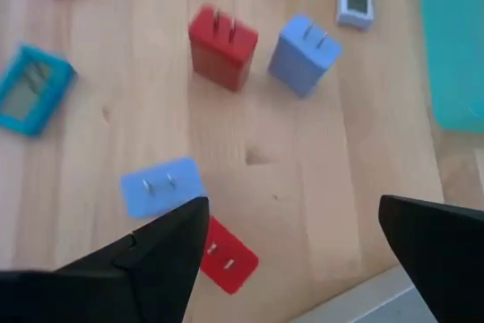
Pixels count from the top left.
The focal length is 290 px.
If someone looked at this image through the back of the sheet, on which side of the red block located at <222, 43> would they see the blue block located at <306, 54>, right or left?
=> Left.
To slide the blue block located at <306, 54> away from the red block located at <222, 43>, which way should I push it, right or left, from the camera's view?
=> Right.
